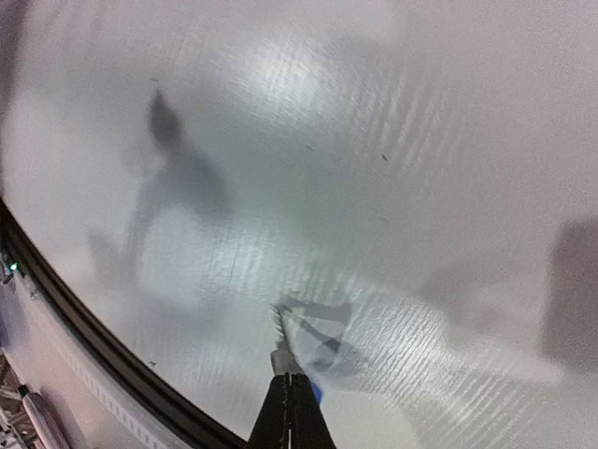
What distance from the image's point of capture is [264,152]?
5.46 inches

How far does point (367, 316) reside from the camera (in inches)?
5.19

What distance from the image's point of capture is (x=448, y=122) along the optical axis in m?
0.104

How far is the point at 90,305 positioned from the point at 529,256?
0.309m

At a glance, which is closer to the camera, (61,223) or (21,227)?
(61,223)

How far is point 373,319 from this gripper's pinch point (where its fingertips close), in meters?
0.053

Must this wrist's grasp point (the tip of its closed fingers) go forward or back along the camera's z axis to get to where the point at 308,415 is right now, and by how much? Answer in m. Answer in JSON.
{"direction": "back", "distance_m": 0.025}

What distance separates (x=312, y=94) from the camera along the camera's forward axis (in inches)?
4.89

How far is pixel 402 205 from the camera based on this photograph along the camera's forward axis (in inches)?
4.63

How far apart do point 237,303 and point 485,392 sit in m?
0.130

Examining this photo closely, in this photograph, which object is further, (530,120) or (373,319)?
(373,319)

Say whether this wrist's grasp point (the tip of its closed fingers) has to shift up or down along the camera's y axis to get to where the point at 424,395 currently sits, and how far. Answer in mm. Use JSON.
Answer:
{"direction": "down", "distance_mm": 27}

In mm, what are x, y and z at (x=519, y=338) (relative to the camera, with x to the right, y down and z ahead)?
(95, 47, 104)

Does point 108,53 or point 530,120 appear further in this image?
point 108,53

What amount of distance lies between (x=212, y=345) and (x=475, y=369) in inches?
5.56

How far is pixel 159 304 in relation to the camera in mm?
191

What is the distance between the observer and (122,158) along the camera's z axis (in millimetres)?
182

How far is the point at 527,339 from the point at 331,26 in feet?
0.503

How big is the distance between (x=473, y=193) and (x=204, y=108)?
127 mm

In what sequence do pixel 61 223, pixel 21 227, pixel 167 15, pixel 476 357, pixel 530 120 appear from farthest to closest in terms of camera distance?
pixel 21 227 → pixel 61 223 → pixel 167 15 → pixel 476 357 → pixel 530 120

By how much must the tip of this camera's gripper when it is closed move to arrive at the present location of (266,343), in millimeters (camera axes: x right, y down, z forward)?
(-13, 9, 64)

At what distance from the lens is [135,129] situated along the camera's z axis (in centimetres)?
17.3

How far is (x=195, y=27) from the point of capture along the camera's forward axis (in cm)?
14.2

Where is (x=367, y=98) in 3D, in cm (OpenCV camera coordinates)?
(3.0, -4.9, 11.5)

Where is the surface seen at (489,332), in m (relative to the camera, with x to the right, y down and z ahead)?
(0.082, 0.044, 0.109)

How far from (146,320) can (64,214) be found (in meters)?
0.129

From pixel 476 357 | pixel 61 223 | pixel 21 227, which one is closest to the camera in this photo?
pixel 476 357
